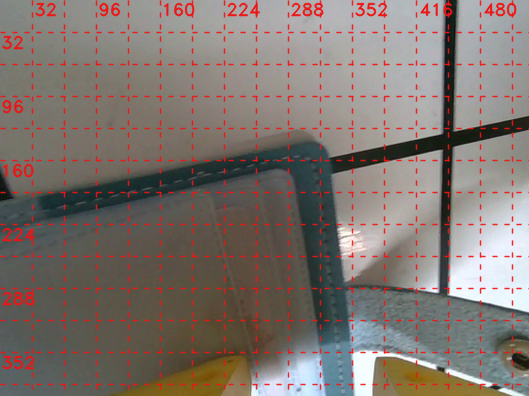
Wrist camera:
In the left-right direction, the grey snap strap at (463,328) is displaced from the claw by 39 millimeters right.
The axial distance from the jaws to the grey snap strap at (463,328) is 8 millimeters.
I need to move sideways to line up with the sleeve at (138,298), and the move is 37 millimeters left.
